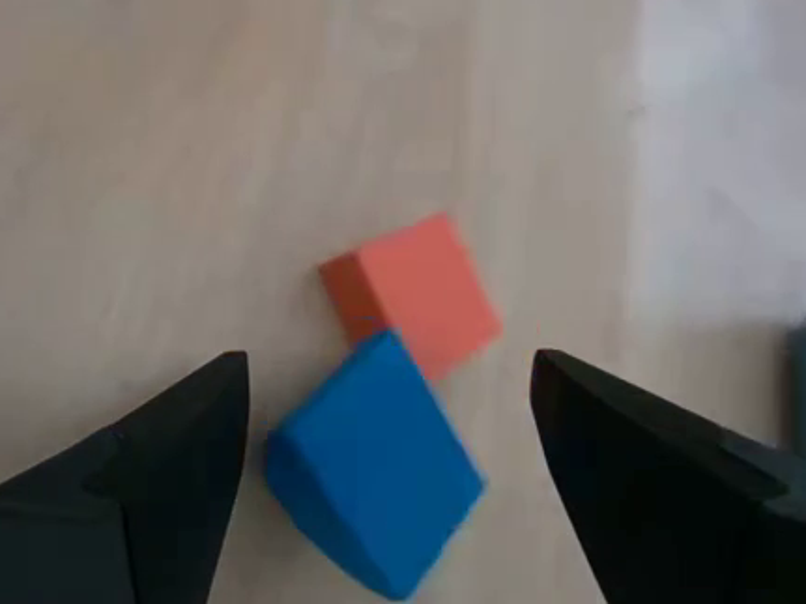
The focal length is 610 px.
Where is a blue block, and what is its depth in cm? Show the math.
Position in the image: (371, 474)
Endpoints: (312, 395), (449, 536)
Span in the image = √((449 - 312)² + (536 - 395)²) = 197 px
Physical span ≈ 3.6 cm
Depth = focal length · physical span / span in the image = 610 · 3.6 / 197 = 11.1 cm
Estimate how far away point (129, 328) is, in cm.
11.0
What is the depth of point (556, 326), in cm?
16.9
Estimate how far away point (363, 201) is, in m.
0.147
